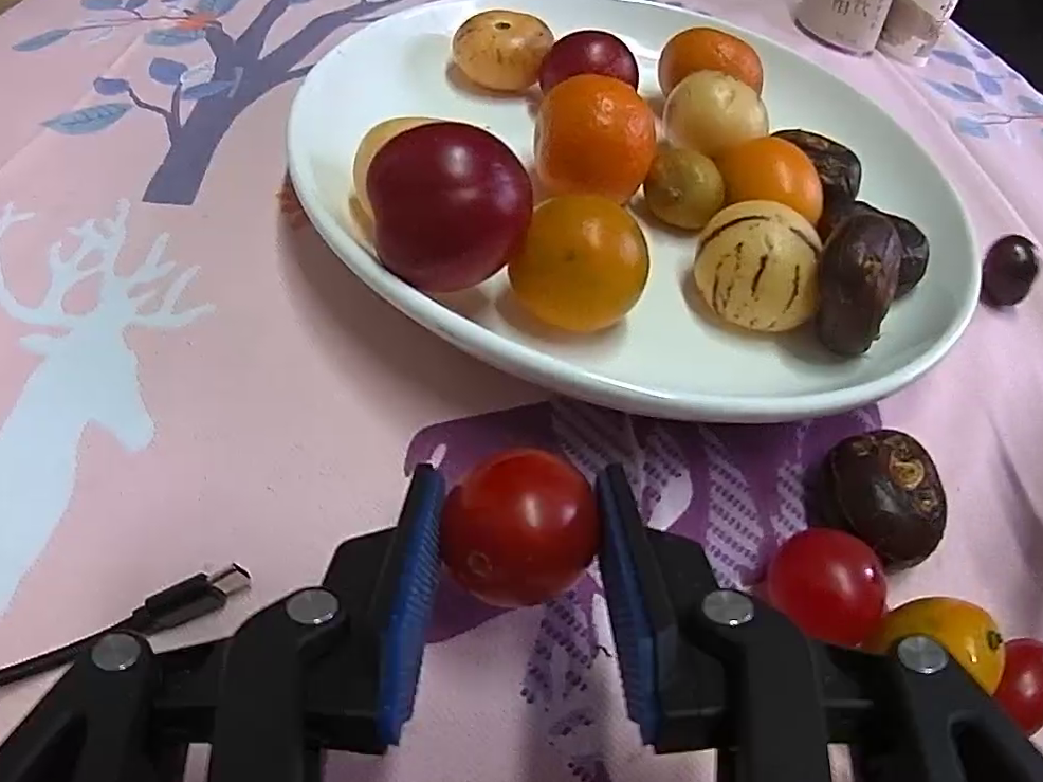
Question: If a robot misplaced the red cherry tomato near 518,526 onto the brown passion fruit near 886,497's location, which direction in the image fixes it, right or left?
Answer: Left

Question: If this picture were projected onto a translucent screen, which side would the white oval plate near 939,222 be on for someone watching from behind it: right or left?
Answer: Left

Question: Imagine wiping the image blank with a sideways stroke beginning at the right border. Does the brown passion fruit near 886,497 vanish ahead of the centre point?
Answer: Yes

